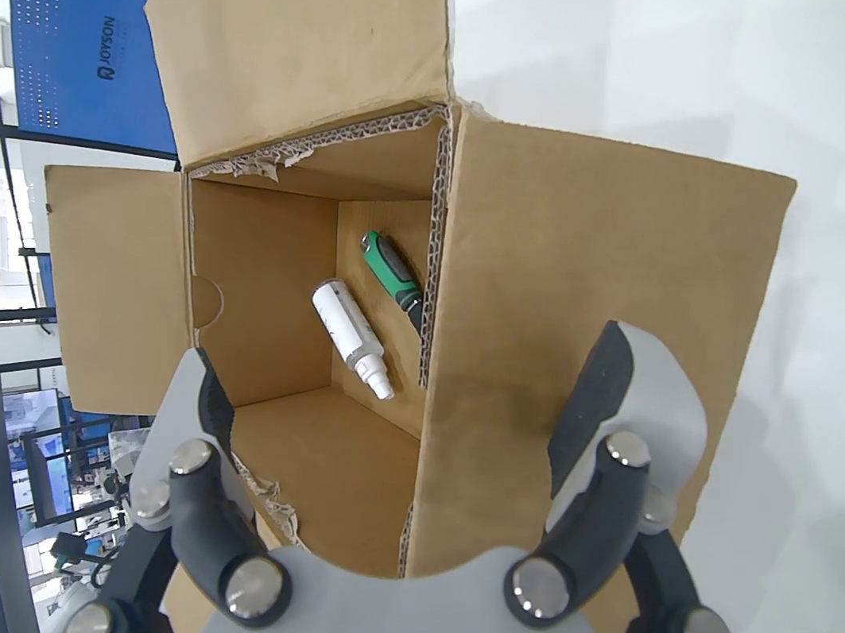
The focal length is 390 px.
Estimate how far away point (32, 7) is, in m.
1.629
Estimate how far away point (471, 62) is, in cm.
28.5
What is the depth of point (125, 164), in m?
2.663
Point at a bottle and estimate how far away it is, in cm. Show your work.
Pixel: (344, 332)
Edges: (338, 351), (372, 331)
Span in the image = sqrt((372 - 338)^2 + (351 - 331)^2) = 39 px
Real span: about 3.5 cm
Distance = focal length * real span / span in the image = 390 * 3.5 / 39 = 35.0 cm
